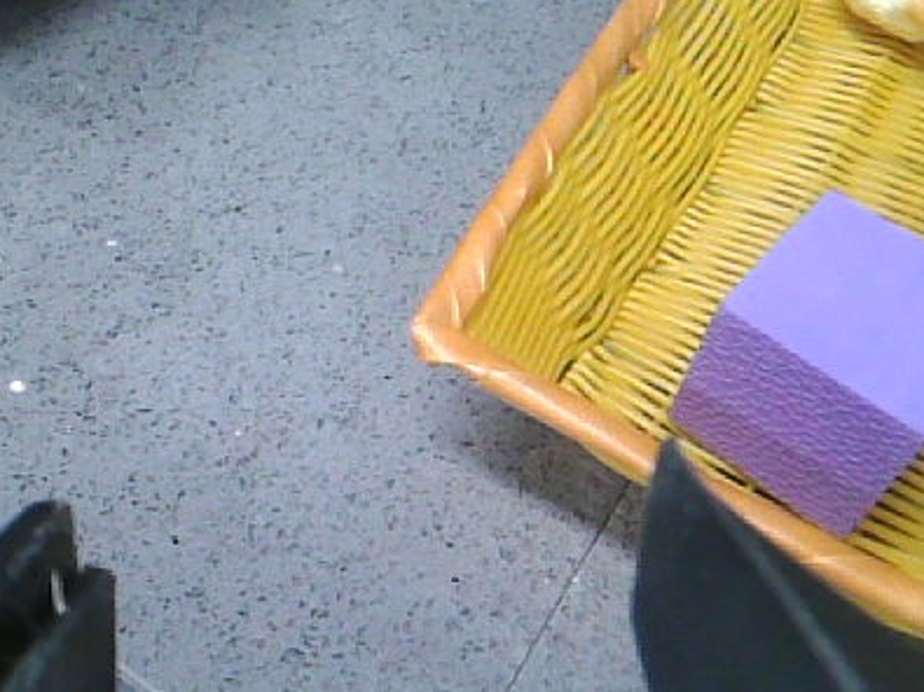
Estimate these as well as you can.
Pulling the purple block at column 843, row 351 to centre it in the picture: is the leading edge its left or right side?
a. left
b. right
a.
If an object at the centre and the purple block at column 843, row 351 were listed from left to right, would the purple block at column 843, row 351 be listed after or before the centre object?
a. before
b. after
b.
